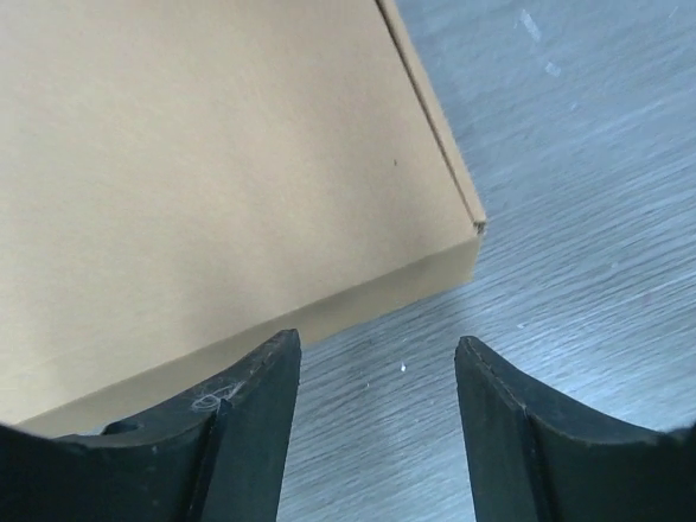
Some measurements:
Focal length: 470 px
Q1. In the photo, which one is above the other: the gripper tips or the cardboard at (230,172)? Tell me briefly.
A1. In the photo, the cardboard at (230,172) is above the gripper tips.

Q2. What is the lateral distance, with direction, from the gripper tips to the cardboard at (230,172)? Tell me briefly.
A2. About 4.8 centimetres to the left.

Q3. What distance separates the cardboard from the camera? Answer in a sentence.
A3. Its depth is about 15.6 centimetres.

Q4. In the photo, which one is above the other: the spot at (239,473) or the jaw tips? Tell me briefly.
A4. In the photo, the jaw tips are above the spot at (239,473).

